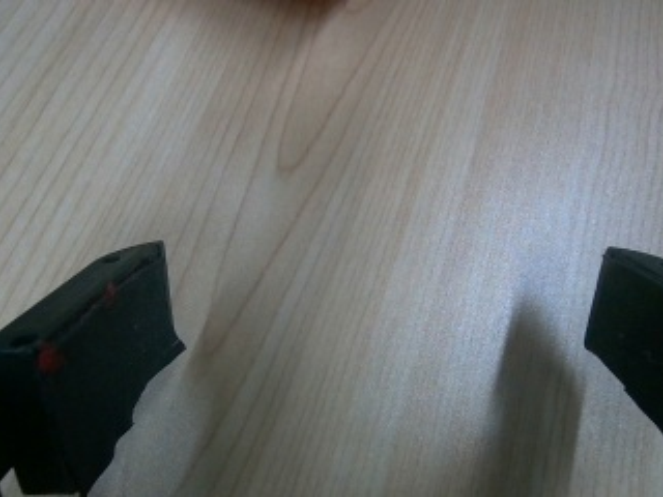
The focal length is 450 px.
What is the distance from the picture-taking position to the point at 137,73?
134 mm

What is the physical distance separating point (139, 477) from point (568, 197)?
0.125 meters

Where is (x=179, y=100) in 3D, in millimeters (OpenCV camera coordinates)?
(-44, -43, 131)

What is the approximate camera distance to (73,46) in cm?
13.8

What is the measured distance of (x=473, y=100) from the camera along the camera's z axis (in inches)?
5.09

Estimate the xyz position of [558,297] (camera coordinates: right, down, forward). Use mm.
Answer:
(56, 12, 110)

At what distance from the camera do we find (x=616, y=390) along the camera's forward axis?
0.103 m

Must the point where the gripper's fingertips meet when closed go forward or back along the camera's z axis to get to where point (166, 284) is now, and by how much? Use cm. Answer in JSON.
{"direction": "back", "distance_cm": 2.4}

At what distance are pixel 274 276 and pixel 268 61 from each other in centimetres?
6.7

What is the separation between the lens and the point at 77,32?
140mm

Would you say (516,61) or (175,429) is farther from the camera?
(516,61)

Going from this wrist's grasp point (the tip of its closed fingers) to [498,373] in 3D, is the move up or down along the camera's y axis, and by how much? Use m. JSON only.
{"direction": "down", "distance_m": 0.022}

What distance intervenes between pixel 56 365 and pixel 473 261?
0.298 feet

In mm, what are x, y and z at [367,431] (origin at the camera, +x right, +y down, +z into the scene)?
(8, 41, 101)

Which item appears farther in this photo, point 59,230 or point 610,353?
point 59,230

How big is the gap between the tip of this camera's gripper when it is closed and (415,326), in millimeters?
15

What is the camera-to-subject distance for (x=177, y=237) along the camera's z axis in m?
0.116

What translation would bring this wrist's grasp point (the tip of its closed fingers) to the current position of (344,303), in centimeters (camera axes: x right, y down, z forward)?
(-0.8, 0.6, -0.3)

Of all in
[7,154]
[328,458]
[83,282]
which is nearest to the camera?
[83,282]

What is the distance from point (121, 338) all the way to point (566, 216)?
0.355 ft

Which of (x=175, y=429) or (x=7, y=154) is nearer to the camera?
(x=175, y=429)

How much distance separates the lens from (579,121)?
0.416 ft

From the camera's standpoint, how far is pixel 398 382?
0.342ft

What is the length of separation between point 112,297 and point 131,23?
10.7 centimetres

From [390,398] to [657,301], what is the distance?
0.185 ft

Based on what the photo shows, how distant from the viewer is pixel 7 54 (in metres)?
0.138

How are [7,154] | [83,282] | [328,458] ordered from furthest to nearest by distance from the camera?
1. [7,154]
2. [328,458]
3. [83,282]
